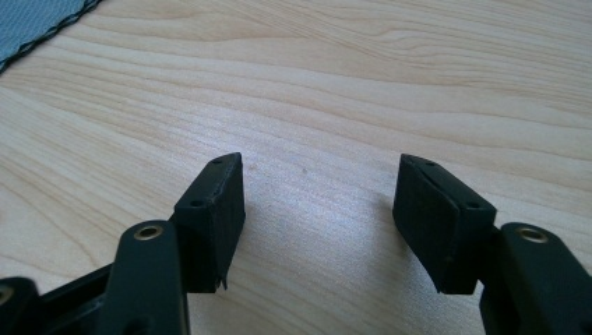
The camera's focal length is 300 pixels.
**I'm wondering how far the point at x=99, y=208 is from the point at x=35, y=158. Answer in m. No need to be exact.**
The 3D distance between the point at x=35, y=158 and the point at x=99, y=208 comes to 0.04 m.

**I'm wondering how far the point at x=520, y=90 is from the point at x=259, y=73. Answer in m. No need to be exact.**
The 3D distance between the point at x=259, y=73 and the point at x=520, y=90 comes to 0.12 m.

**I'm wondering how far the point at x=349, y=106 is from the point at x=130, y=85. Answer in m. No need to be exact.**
The 3D distance between the point at x=130, y=85 and the point at x=349, y=106 comes to 0.10 m.

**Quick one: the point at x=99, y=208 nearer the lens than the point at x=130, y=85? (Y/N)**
Y.

